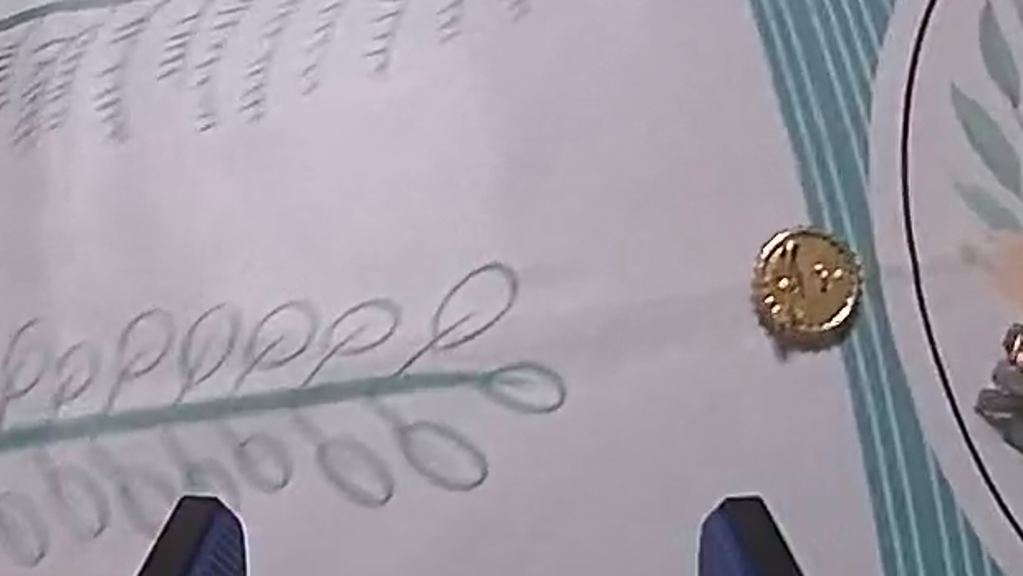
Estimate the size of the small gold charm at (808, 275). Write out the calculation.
True size: about 2.1 cm
Edge pixels: (808, 229), (808, 348)
Size in the image = 348 - 229 = 119 px
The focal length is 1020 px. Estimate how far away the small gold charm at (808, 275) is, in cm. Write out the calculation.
Distance = focal length * true size / size in the image = 1020 * 2.1 / 119 = 18.0 cm
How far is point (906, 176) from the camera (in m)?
0.18
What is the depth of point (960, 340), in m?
0.17
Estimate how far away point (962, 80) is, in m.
0.19
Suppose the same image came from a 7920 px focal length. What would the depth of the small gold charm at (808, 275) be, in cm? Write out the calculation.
Distance = focal length * true size / size in the image = 7920 * 2.1 / 119 = 139.8 cm
